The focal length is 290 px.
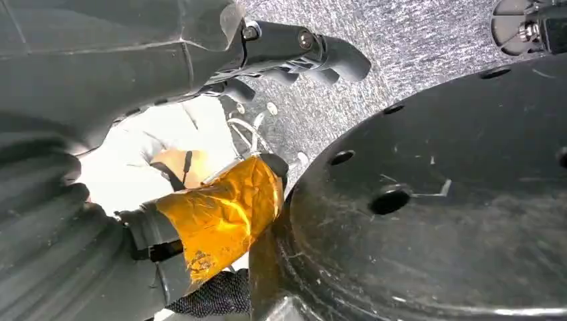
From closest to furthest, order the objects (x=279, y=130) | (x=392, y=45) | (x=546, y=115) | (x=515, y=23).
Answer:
1. (x=546, y=115)
2. (x=515, y=23)
3. (x=392, y=45)
4. (x=279, y=130)

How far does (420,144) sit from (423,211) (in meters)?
0.029

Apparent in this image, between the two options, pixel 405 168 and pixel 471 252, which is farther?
pixel 405 168

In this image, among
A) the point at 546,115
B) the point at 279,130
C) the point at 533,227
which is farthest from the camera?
the point at 279,130

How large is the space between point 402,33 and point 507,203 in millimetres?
803

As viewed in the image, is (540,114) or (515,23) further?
(515,23)

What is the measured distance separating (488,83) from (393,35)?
75.2 cm

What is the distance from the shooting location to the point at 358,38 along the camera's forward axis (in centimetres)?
80.4

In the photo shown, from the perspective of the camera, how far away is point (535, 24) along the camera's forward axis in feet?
1.592

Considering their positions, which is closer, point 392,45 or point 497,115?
point 497,115

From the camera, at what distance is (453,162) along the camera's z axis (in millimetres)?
63

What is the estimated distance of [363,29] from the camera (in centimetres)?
77.9

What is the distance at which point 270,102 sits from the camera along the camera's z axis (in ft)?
3.929

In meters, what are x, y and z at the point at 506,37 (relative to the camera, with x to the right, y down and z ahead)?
(0.443, -0.264, 0.585)

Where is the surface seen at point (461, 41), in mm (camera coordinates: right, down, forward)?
(396, -289, 663)

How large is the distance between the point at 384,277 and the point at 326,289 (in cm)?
1.5

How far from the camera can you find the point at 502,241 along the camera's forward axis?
0.044 meters

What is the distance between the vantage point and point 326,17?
818 millimetres

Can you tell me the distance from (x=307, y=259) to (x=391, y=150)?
4.0 cm

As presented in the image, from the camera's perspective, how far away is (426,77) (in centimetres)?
76.6

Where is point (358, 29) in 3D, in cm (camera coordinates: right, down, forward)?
(18.7, -37.6, 78.7)

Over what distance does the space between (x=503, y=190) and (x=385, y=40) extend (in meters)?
0.822

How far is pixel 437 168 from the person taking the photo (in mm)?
64
